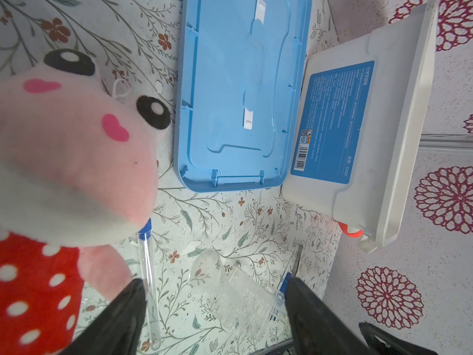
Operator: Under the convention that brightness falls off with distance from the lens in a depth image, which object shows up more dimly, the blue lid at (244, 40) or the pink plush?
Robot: the blue lid
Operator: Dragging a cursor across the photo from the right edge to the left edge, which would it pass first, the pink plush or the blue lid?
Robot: the blue lid
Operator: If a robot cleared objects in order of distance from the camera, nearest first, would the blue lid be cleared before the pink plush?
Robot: no
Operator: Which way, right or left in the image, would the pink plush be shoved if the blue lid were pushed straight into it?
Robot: left
